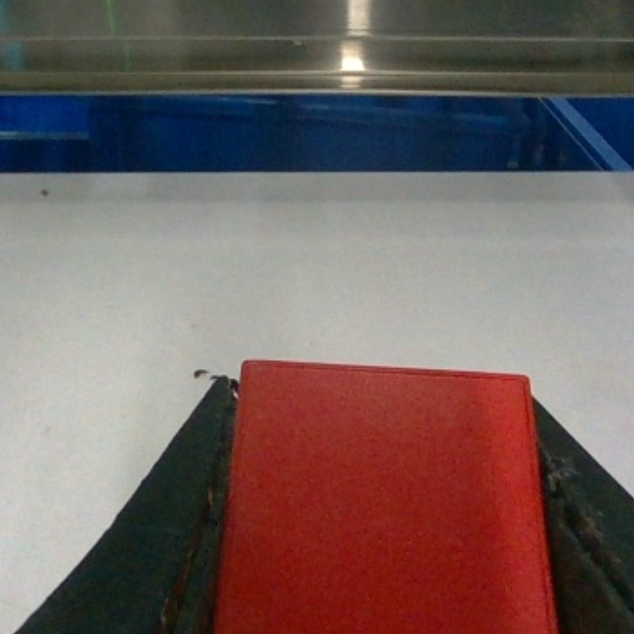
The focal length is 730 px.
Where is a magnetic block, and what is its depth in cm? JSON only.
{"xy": [381, 508], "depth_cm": 7.5}
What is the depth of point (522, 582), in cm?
7.4
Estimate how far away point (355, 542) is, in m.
0.07
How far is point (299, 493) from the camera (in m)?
0.07
